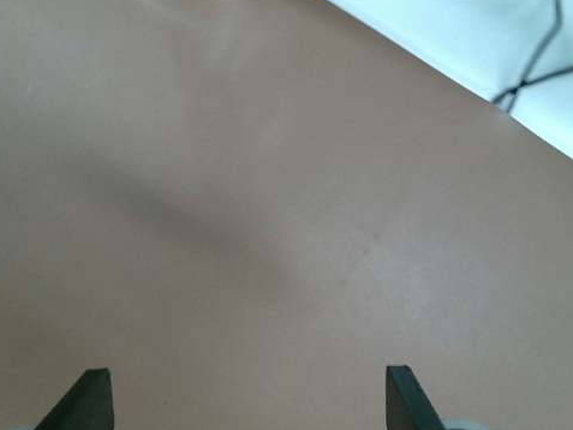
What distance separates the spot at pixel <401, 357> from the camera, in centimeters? 55.1 centimeters
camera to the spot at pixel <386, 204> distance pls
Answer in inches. 21.9 inches
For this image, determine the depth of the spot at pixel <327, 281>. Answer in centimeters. 55.4 centimeters
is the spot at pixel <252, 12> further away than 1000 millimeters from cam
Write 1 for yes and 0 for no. 0
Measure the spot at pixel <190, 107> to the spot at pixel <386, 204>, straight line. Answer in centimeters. 26.4 centimeters
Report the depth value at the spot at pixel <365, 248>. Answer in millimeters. 555 millimeters
